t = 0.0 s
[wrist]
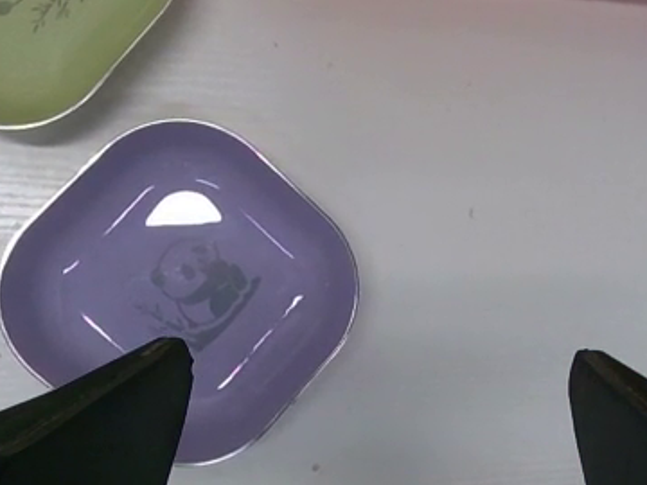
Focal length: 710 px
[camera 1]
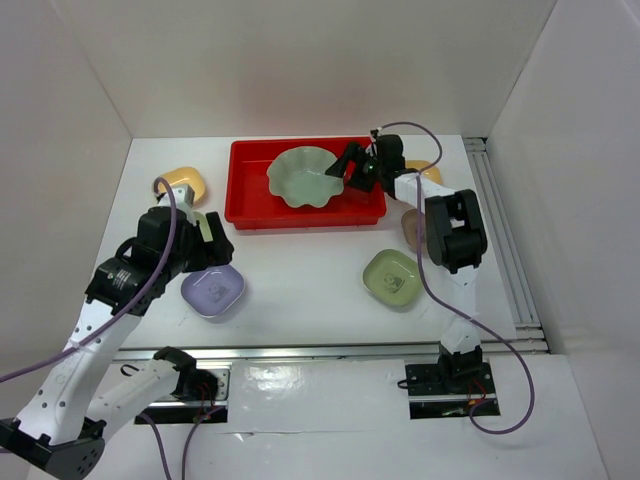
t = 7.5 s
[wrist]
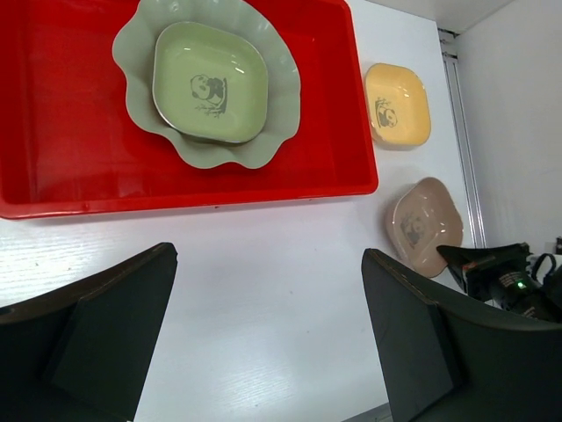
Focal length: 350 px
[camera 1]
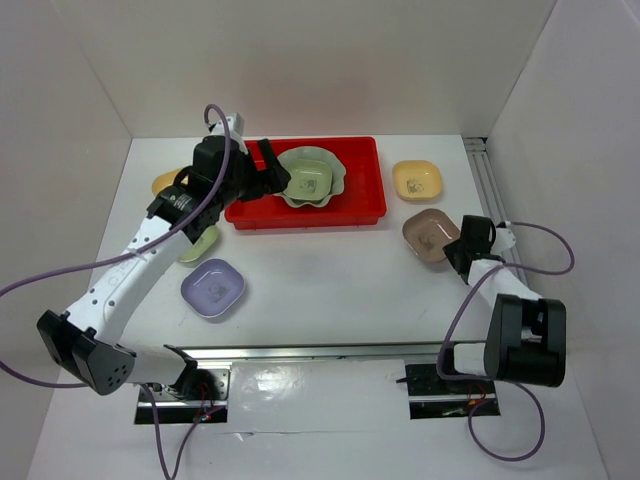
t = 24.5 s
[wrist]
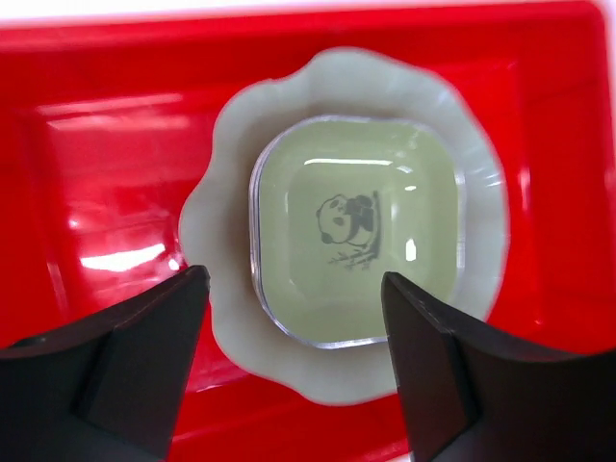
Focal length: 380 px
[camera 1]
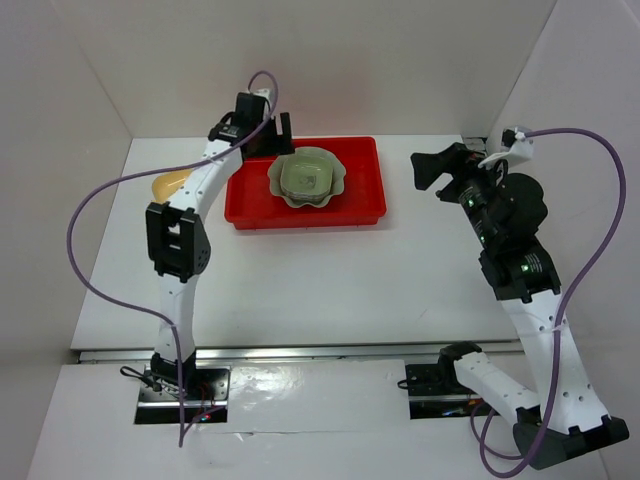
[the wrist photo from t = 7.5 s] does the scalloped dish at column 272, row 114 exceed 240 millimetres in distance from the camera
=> Yep.
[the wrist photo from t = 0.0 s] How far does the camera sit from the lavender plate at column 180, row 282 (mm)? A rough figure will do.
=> Looks like 368 millimetres.
